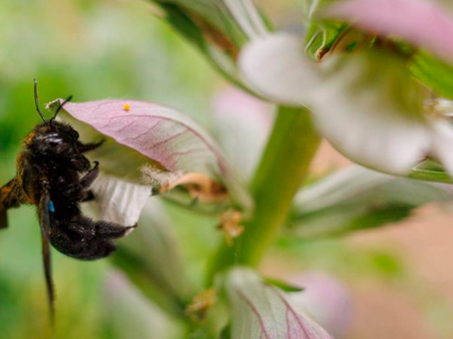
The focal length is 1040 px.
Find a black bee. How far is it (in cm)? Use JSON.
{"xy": [54, 194], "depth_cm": 19.0}
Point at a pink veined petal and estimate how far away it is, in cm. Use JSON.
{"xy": [412, 25], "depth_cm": 12.5}
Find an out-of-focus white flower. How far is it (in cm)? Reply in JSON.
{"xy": [370, 110], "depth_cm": 14.1}
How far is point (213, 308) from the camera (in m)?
0.202
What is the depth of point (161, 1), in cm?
20.3
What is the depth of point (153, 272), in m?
0.221
